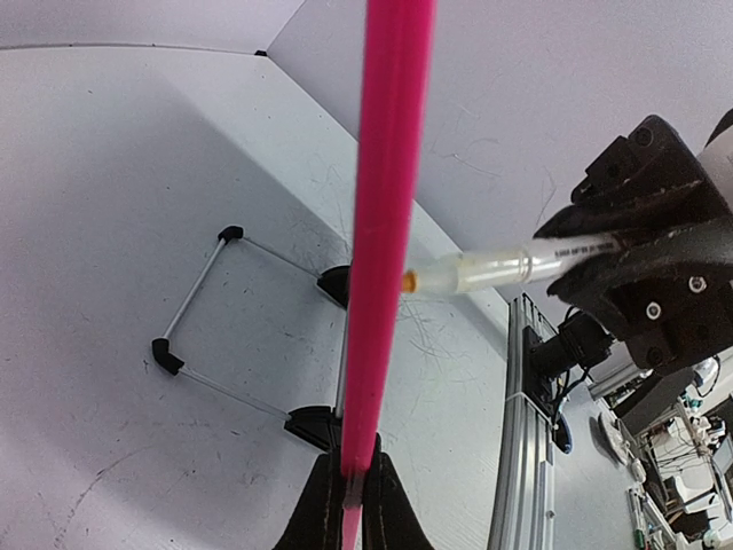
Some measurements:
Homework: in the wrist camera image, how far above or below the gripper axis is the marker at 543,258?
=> 5.4 centimeters up
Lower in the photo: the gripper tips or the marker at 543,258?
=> the gripper tips
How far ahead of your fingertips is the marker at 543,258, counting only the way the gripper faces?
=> 1.3 centimeters
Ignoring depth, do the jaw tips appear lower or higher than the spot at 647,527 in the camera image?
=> higher
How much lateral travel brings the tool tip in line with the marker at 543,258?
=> 4.2 centimeters to the right
